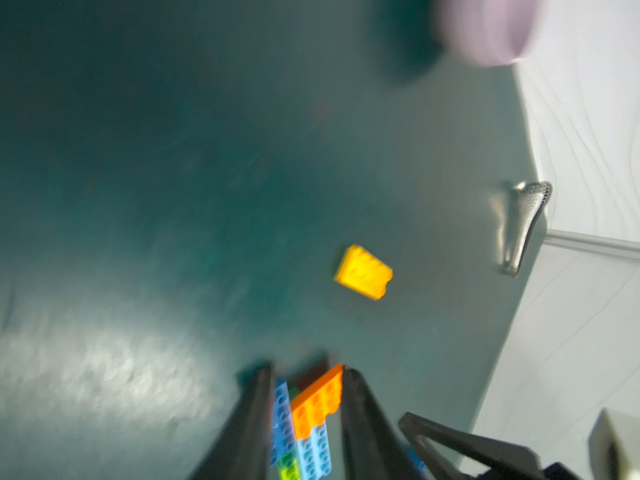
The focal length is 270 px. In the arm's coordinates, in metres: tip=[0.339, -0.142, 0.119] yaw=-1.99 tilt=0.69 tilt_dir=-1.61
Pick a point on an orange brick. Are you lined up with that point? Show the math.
Orange brick: at (317, 402)
Going straight down, the gripper lands at: (212, 285)
Offset right in the picture ≈ 0.075 m
Offset up in the picture ≈ -0.116 m
Picture right, in the arm's axes = (cos(yaw), sin(yaw)) = (cos(-1.99), sin(-1.99)) = (-0.407, -0.913)
Picture up, in the arm's axes = (-sin(yaw), cos(yaw)) = (0.913, -0.407)
Move = offset right × picture right + offset up × picture up = 0.075 × (-0.407, -0.913) + (-0.116) × (0.913, -0.407) = (-0.136, -0.021) m
Target = tip + move = (0.339, -0.142) + (-0.136, -0.021) = (0.203, -0.163) m
Length of the move = √((-0.136)² + (-0.021)²) = 0.138 m
Lined up (within 0.02 m)? 0.138 ≥ 0.02, so no
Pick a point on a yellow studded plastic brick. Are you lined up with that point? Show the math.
Yellow studded plastic brick: at (365, 274)
Going straight down, the gripper lands at: (212, 285)
Offset right in the picture ≈ 0.140 m
Offset up in the picture ≈ -0.023 m (as if seen from straight overhead; perspective puts the point's pixel above the landing spot)
Picture right, in the arm's axes = (cos(yaw), sin(yaw)) = (cos(-1.99), sin(-1.99)) = (-0.407, -0.913)
Picture up, in the arm's axes = (-sin(yaw), cos(yaw)) = (0.913, -0.407)
Move = offset right × picture right + offset up × picture up = 0.140 × (-0.407, -0.913) + (-0.023) × (0.913, -0.407) = (-0.078, -0.118) m
Target = tip + move = (0.339, -0.142) + (-0.078, -0.118) = (0.261, -0.260) m
Length of the move = √((-0.078)² + (-0.118)²) = 0.141 m
Lined up (within 0.02 m)? 0.141 ≥ 0.02, so no
